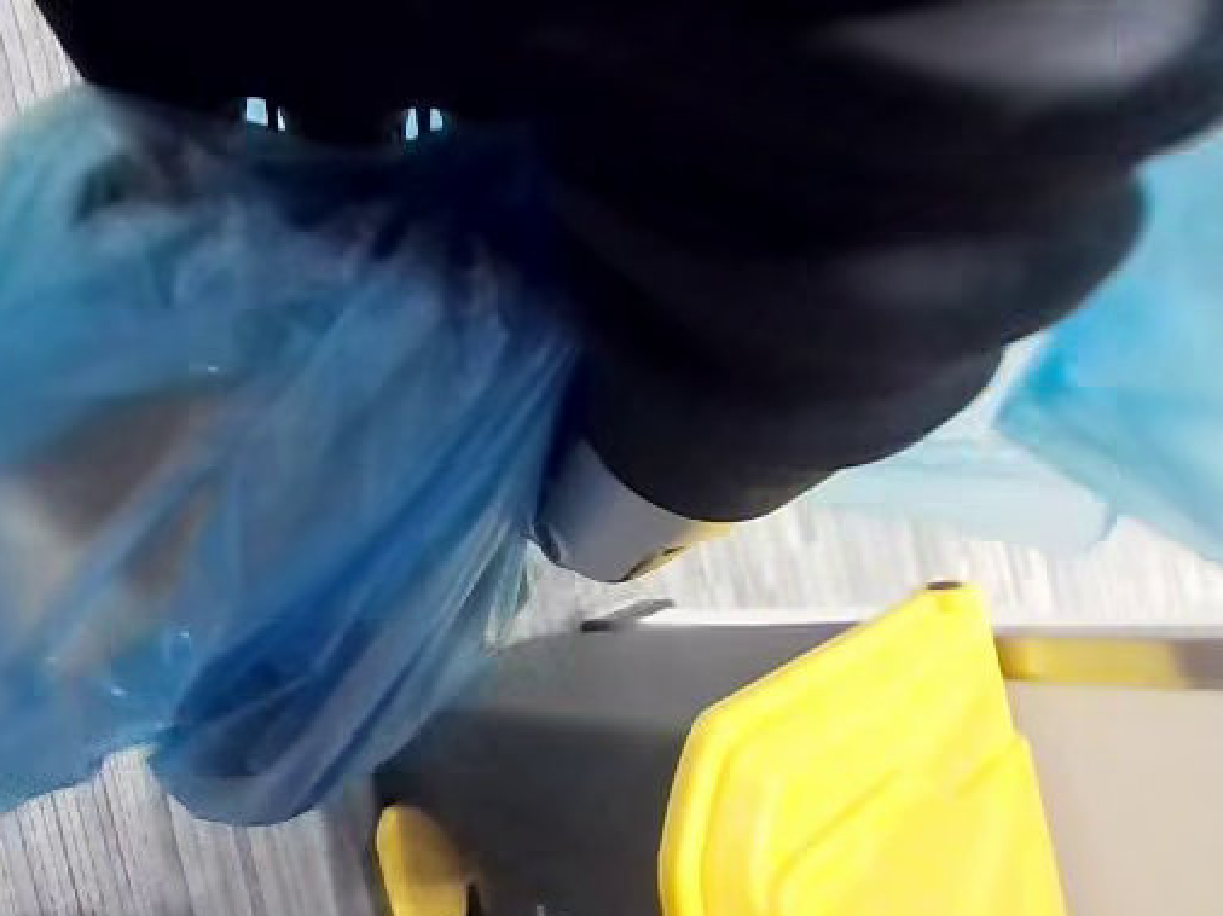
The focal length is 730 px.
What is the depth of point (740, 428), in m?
0.081
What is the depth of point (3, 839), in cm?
53.2
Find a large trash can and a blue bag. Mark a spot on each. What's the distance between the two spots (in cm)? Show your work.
Large trash can: at (735, 813), depth ≈ 33.3 cm
Blue bag: at (167, 472), depth ≈ 8.0 cm
Gap across the image ≈ 21.4 cm
Depth gap = 33.3 - 8.0 = 25.3 cm
Straight-line distance = √(gap across the image² + depth gap²) = √(21.4² + 25.3²) = 33.1 cm
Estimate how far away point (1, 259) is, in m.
0.075
